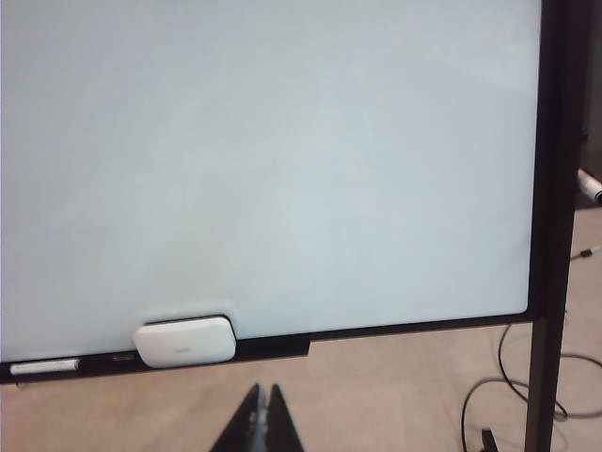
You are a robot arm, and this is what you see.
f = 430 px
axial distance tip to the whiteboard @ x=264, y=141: 0.368 m.
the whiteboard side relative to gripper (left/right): Left.
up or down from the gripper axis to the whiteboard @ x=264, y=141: Down.
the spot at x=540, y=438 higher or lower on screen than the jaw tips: Lower.
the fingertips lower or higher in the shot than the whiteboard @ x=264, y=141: Lower.
